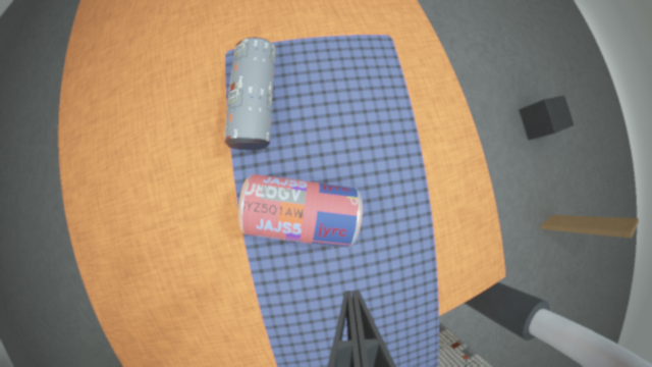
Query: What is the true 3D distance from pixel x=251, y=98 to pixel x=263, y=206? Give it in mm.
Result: 117 millimeters
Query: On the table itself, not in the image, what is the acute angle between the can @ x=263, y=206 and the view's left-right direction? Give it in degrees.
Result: 7°
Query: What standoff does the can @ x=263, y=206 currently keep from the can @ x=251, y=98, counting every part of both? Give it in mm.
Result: 32 millimeters
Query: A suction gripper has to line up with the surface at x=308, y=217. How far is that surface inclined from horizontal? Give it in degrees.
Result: 6°
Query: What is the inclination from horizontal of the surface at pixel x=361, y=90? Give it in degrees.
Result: 0°
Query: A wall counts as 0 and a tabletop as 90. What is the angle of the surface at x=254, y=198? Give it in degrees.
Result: 76°
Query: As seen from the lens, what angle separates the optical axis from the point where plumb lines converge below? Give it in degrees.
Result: 6°
